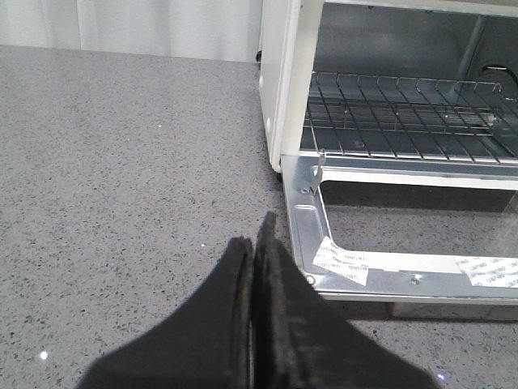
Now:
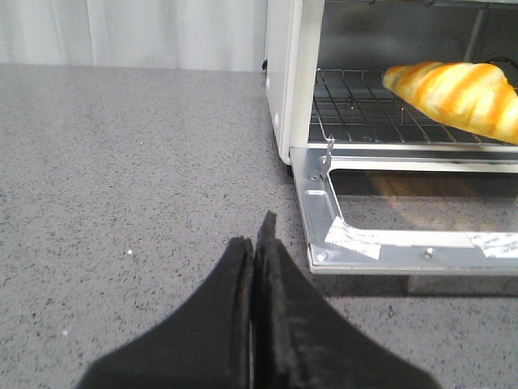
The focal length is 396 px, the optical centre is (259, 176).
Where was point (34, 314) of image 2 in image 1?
[12, 333]
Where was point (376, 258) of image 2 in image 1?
[363, 284]
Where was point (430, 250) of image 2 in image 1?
[417, 277]
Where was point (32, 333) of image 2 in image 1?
[10, 355]
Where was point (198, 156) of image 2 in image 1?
[187, 157]
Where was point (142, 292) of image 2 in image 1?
[124, 310]
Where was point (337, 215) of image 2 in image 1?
[326, 235]
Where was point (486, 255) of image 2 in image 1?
[473, 283]
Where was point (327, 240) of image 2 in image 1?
[314, 262]
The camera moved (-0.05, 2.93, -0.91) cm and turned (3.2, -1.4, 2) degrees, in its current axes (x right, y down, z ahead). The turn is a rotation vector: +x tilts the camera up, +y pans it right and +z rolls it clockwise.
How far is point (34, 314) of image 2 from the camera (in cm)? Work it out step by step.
Same point in image 1: (12, 333)
Lens distortion: small
Without the rotation = (12, 333) rotated by (-3.2, 1.4, -2) degrees = (25, 365)
Disparity in y = 365 - 314 = 51 px
Pixels from centre = 365 - 176 = 189 px
Depth = (focal length × move down - pixels from centre × move ahead) / disparity = (396 × 2.93 - 189 × (-0.91)) / 51 = (1160.28 - (-171.99)) / 51 = 1332.27 / 51 = 26.1 cm
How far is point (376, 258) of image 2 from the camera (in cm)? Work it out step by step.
Same point in image 1: (363, 284)
Lens distortion: small
Without the rotation = (363, 284) rotated by (-3.2, 1.4, -2) degrees = (379, 305)
Disparity in y = 305 - 258 = 47 px
Pixels from centre = 305 - 176 = 129 px
Depth = (focal length × move down - pixels from centre × move ahead) / disparity = (396 × 2.93 - 129 × (-0.91)) / 47 = (1160.28 - (-117.39)) / 47 = 1277.67 / 47 = 27.2 cm
